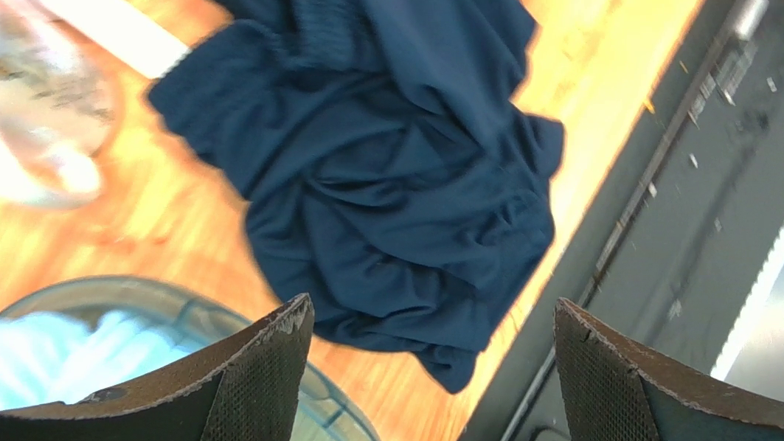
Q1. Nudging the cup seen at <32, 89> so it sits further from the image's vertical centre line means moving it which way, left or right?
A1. left

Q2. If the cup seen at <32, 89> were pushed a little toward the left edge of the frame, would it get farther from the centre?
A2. yes

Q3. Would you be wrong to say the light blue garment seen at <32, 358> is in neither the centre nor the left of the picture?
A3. yes

